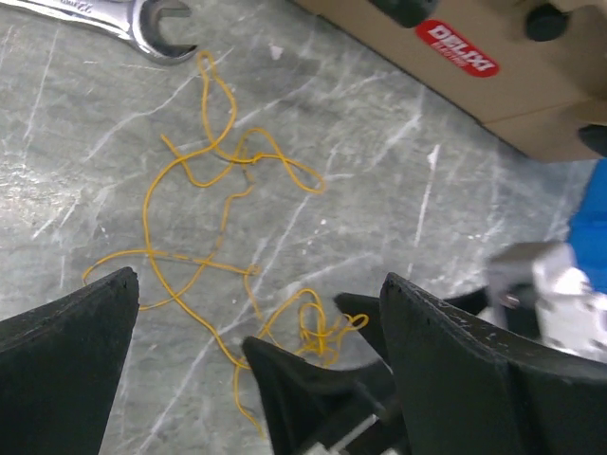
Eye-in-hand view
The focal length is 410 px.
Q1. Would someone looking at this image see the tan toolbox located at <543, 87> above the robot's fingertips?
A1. Yes.

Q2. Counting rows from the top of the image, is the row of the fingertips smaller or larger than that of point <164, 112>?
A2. Larger.

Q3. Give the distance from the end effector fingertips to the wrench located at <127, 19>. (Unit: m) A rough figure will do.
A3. 0.21m.

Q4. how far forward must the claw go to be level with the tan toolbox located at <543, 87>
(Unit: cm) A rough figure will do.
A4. 20cm.

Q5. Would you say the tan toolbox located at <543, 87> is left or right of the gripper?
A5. Right.

